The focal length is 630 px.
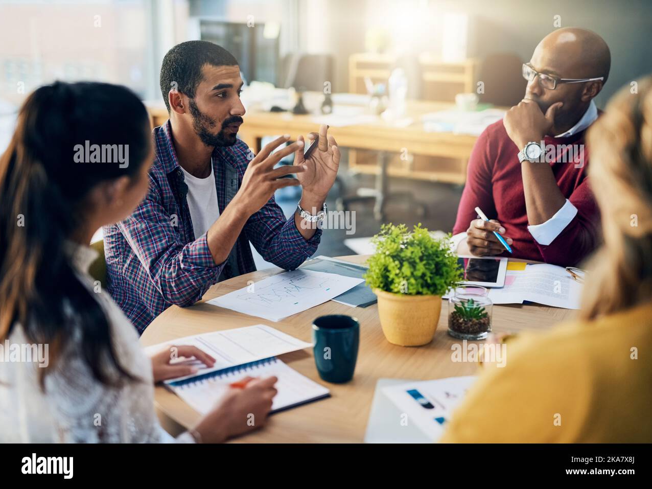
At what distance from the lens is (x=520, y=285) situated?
1.51 metres

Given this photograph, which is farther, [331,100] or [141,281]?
[331,100]

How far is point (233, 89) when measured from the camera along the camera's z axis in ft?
6.03

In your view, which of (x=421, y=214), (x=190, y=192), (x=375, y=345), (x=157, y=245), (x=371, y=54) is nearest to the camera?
(x=375, y=345)

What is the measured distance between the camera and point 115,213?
1000 mm

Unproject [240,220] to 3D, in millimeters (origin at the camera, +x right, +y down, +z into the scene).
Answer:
(-196, -54, 1443)

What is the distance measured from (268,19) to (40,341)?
642 cm

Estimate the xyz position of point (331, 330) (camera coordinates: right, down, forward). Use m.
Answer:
(0.01, 0.14, 1.05)

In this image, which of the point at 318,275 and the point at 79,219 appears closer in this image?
the point at 79,219

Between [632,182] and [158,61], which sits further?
[158,61]

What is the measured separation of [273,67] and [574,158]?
2877 mm

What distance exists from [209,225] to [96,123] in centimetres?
90

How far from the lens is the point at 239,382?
40.8 inches

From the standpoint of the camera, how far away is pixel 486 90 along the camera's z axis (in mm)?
5097

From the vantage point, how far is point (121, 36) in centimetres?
479

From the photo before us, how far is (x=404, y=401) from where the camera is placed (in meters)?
1.01

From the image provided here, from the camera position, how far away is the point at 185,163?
179 centimetres

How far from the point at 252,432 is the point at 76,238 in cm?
39

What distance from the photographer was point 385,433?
36.7 inches

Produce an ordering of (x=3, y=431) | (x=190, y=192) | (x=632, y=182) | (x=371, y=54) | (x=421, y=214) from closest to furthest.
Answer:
(x=632, y=182) → (x=3, y=431) → (x=190, y=192) → (x=421, y=214) → (x=371, y=54)

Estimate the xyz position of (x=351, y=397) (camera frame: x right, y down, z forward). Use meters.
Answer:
(0.04, 0.25, 1.04)

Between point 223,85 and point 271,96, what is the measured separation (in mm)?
2577

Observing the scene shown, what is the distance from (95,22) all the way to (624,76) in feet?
15.2
